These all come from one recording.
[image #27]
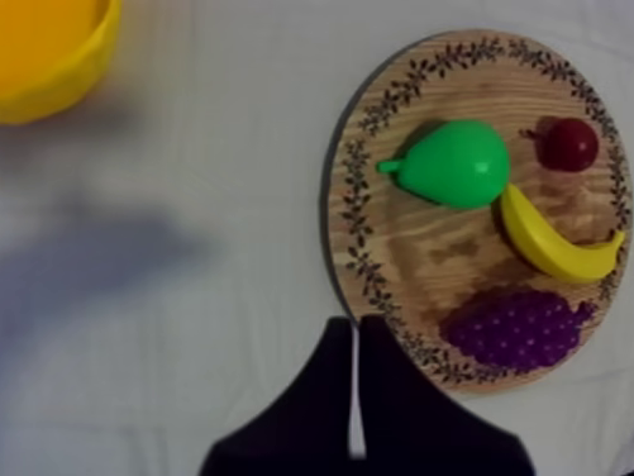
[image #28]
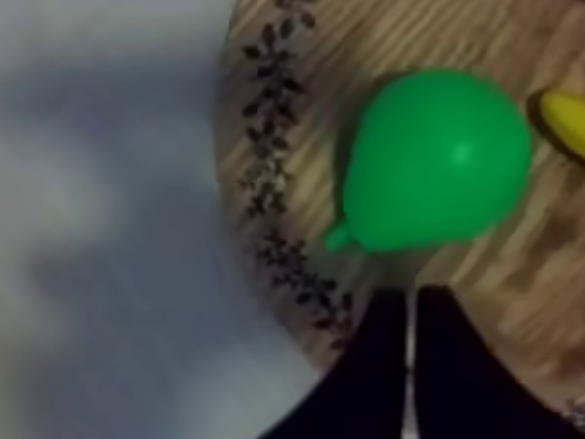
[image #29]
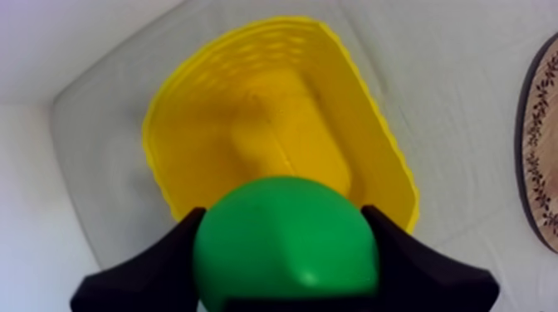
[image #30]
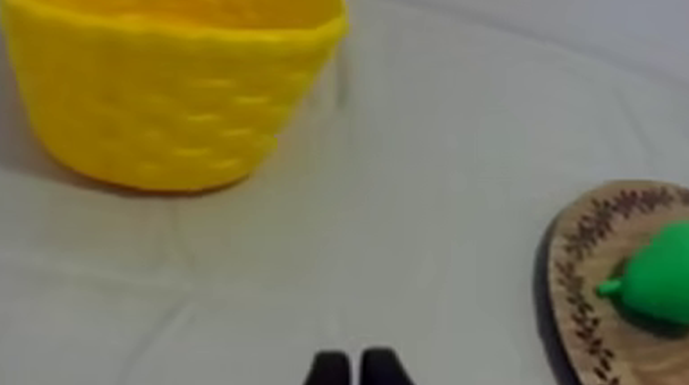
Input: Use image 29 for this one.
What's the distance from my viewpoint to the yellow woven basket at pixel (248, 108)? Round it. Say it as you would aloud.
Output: Thirty-six centimetres
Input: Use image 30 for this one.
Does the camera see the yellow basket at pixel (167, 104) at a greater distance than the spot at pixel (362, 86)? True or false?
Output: False
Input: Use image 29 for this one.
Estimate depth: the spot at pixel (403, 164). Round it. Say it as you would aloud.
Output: Twenty-three centimetres
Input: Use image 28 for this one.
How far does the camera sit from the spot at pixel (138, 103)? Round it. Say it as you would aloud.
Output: Thirty-two centimetres
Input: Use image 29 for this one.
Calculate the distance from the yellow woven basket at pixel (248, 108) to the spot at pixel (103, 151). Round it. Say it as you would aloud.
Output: Twenty-two centimetres
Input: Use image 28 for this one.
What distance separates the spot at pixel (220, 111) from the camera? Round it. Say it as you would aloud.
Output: Thirty centimetres
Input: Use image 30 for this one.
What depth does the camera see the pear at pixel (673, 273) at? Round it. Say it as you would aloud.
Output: Thirty-nine centimetres
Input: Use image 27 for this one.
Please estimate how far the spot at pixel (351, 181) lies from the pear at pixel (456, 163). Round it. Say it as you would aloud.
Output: Eight centimetres
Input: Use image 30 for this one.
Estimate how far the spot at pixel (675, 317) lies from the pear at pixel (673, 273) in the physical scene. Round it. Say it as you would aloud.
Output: Three centimetres
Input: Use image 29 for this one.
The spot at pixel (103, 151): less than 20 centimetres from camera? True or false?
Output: False
